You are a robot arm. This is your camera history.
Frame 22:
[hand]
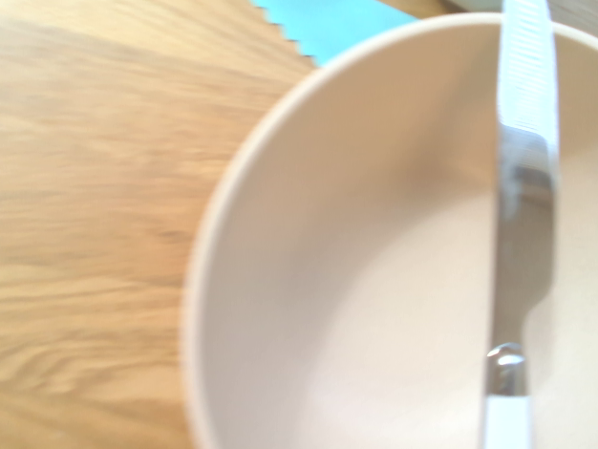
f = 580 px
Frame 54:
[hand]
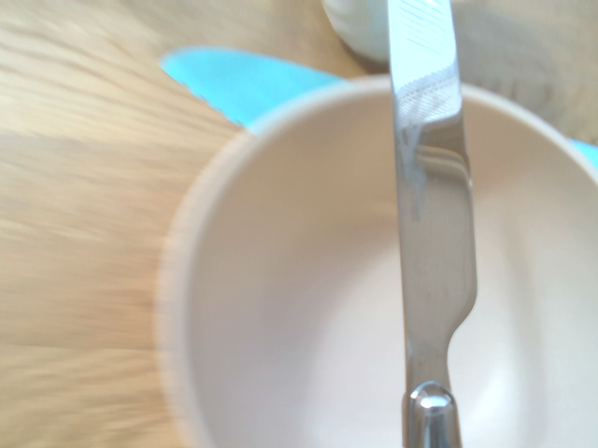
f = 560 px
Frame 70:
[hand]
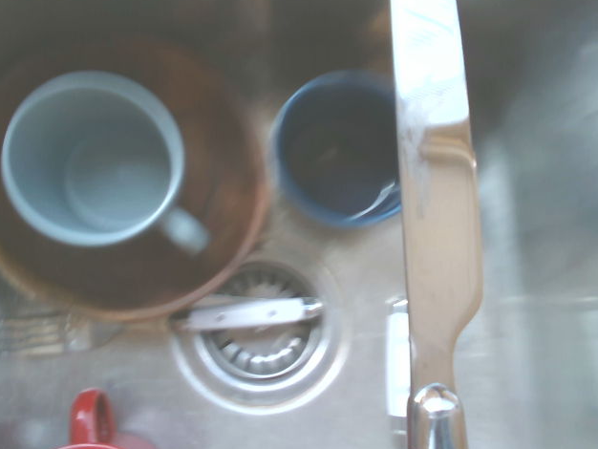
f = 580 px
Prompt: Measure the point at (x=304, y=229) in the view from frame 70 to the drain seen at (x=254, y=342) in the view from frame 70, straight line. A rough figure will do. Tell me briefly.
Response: approx 3 in

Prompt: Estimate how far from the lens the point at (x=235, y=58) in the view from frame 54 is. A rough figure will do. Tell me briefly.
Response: Close to 10 in.

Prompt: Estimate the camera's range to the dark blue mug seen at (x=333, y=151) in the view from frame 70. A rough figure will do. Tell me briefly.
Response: It's 17 in away.

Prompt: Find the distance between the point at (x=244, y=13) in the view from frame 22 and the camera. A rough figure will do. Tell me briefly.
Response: Around 9 in.

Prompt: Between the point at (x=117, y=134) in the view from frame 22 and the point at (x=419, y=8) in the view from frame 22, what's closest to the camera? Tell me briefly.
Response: The point at (x=117, y=134) in the view from frame 22 is the nearer one.

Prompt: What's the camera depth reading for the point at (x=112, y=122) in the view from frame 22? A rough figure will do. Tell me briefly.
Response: I'd estimate 8 in.

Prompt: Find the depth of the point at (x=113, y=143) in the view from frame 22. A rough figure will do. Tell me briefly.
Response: The point at (x=113, y=143) in the view from frame 22 sits about 8 in away.

